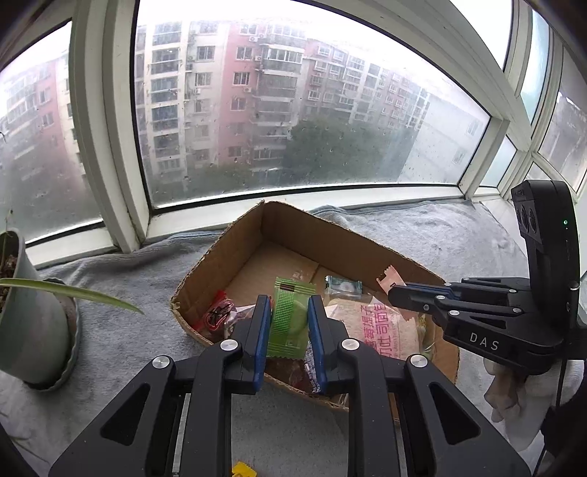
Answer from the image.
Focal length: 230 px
What distance separates the surface at (x=422, y=408) from the surface at (x=218, y=279) in cm?
Answer:
20.8
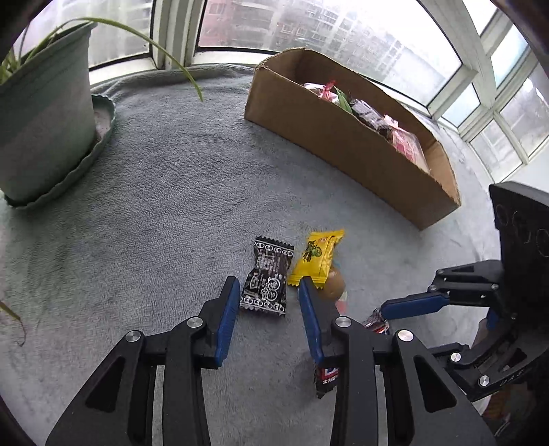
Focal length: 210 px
What distance separates the surface at (x=359, y=116) from the surface at (x=407, y=274) in cm?
Answer:
16.0
